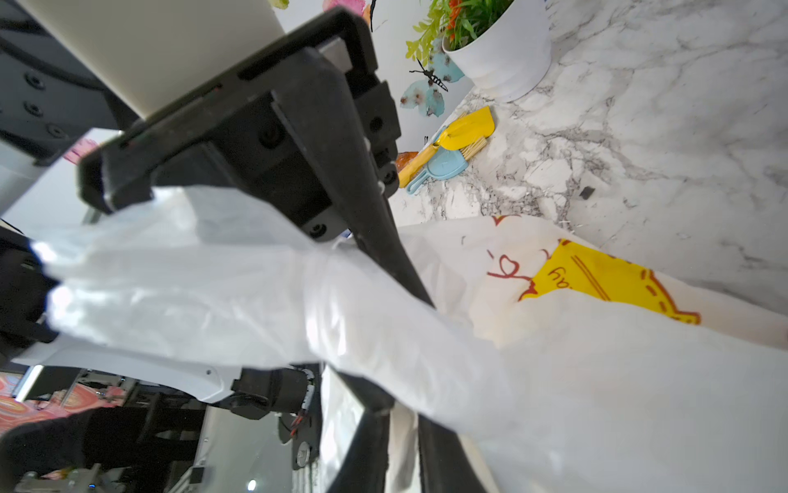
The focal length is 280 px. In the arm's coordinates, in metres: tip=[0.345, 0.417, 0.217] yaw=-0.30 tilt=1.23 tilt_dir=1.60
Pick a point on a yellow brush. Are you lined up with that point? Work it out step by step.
Yellow brush: at (461, 132)
Spot straight below the gripper: (577, 438)
Error right in the picture ≈ -0.028 m
Error up in the picture ≈ 0.381 m
Picture right, in the arm's axes = (cos(yaw), sin(yaw)) = (cos(-0.30), sin(-0.30)) = (0.955, -0.296)
Picture up, in the arm's axes = (-sin(yaw), cos(yaw)) = (0.296, 0.955)
Move = error right × picture right + error up × picture up = -0.028 × (0.955, -0.296) + 0.381 × (0.296, 0.955) = (0.086, 0.372) m
Goal = tip + move = (0.345, 0.417) + (0.086, 0.372) = (0.431, 0.789) m
Length of the move = √(0.086² + 0.372²) = 0.382 m
Lined up (within 0.02 m)? 0.382 ≥ 0.02, so no
